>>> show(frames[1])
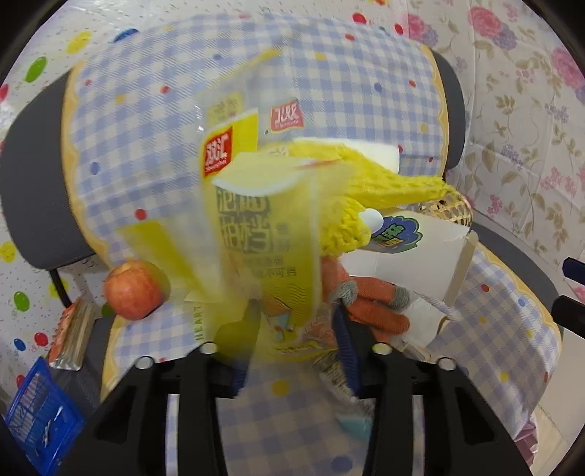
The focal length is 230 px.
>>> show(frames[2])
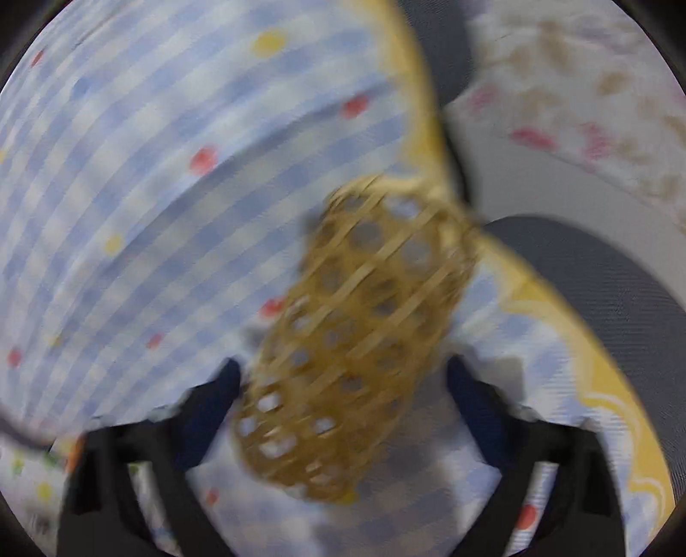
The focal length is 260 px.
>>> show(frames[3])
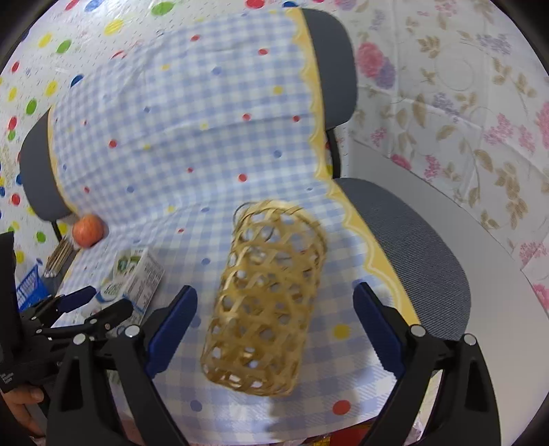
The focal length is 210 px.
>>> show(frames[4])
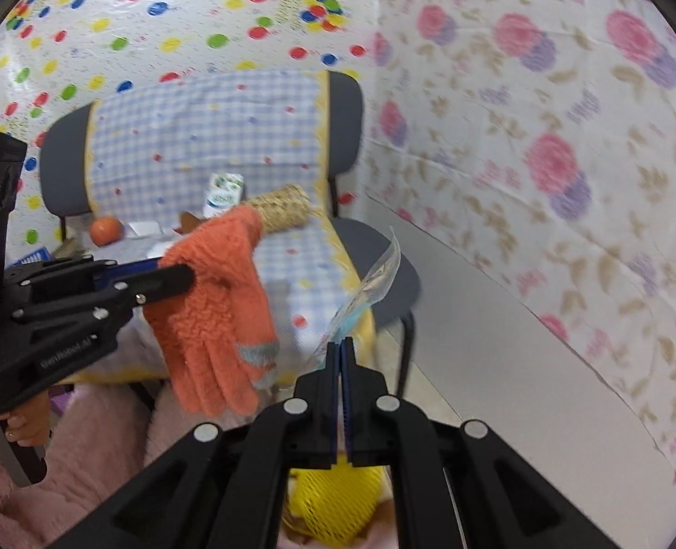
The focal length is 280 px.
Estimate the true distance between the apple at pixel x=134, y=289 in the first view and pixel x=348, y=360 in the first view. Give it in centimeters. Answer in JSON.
{"estimate_cm": 24.0}

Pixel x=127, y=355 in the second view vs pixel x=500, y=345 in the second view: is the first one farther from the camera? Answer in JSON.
{"estimate": true}

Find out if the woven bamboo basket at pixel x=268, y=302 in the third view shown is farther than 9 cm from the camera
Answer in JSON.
{"estimate": true}

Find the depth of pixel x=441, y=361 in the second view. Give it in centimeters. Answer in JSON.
{"estimate_cm": 13.7}

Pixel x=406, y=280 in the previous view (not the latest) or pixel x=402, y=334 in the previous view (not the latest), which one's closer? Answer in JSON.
{"estimate": "pixel x=402, y=334 in the previous view (not the latest)"}

